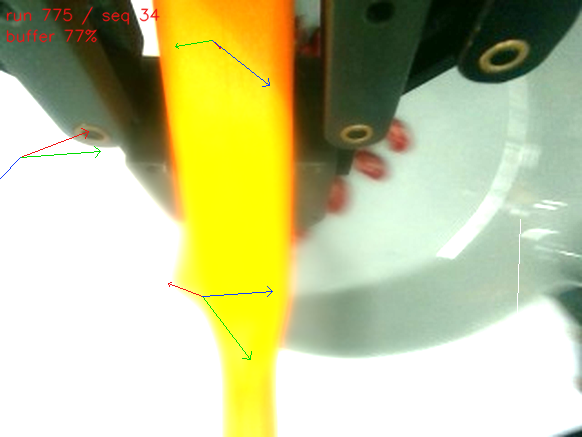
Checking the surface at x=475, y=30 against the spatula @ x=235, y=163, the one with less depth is the surface at x=475, y=30.
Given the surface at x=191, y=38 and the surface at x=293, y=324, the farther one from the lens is the surface at x=293, y=324.
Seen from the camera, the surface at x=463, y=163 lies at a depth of 17.2 cm.
